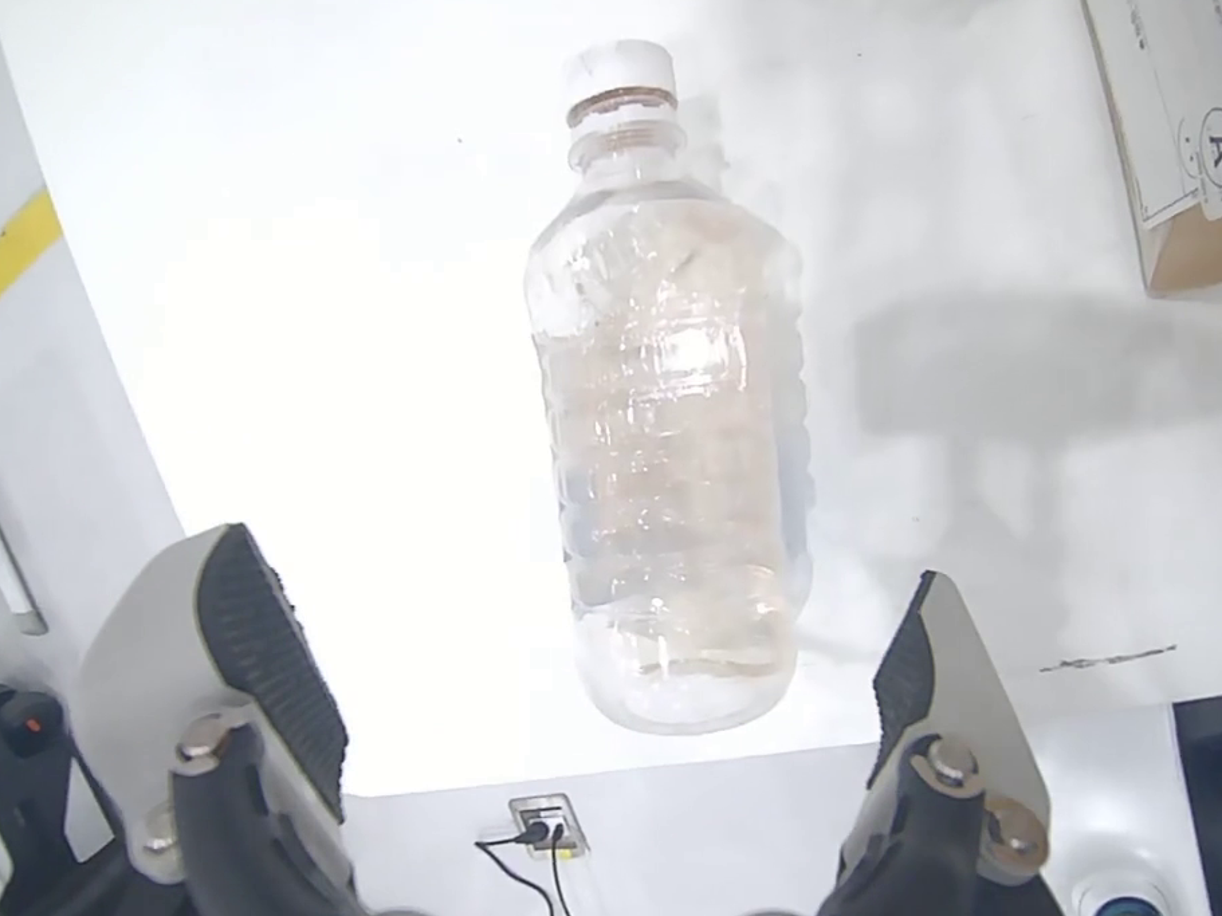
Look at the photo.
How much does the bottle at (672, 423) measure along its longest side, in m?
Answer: approximately 0.180 m
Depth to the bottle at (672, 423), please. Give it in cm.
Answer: approximately 15.8 cm
